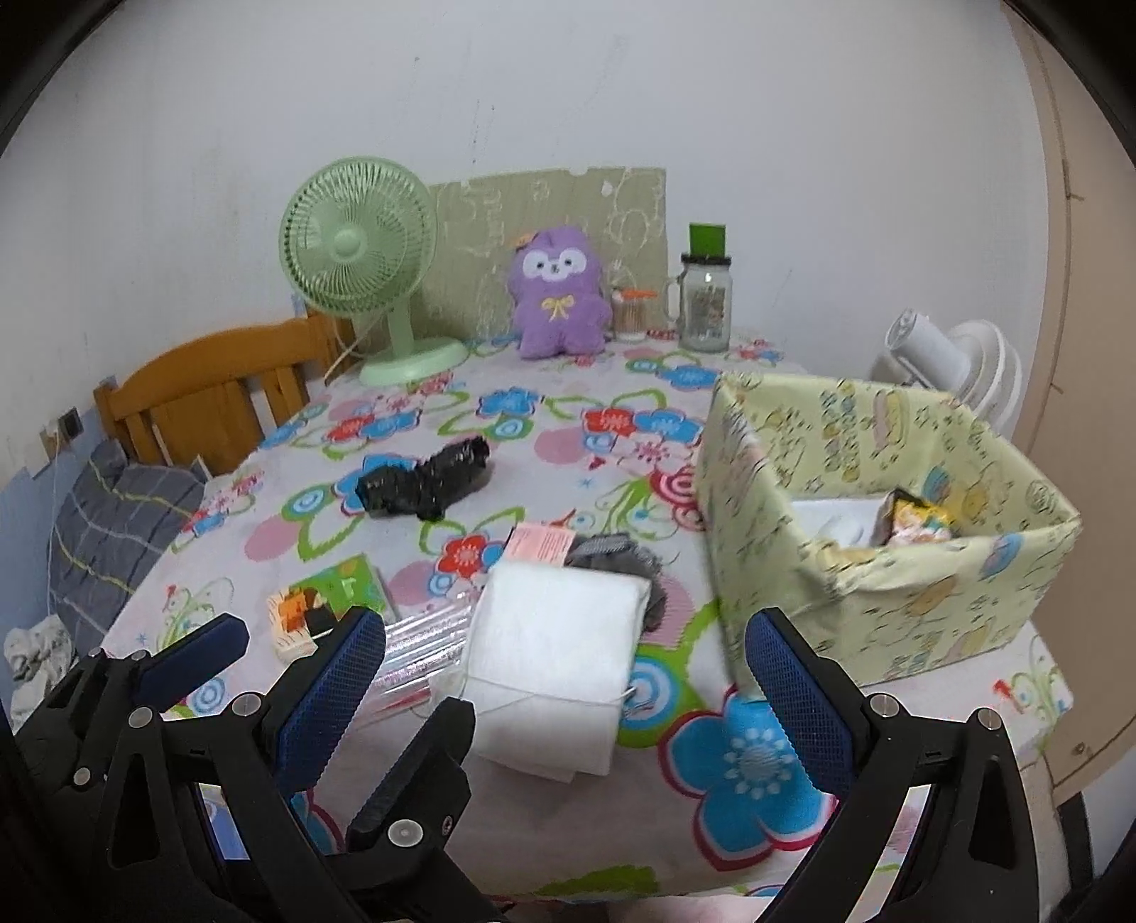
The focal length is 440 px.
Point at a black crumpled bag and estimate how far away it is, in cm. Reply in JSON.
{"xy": [422, 480], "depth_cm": 30.6}
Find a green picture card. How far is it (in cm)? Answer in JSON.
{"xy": [333, 597], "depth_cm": 21.5}
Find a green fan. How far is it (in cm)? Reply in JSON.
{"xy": [361, 263], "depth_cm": 43.6}
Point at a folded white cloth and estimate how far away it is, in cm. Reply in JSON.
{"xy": [553, 661], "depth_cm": 16.3}
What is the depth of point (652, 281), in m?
0.657
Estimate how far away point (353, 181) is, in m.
0.380
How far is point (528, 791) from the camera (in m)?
0.149
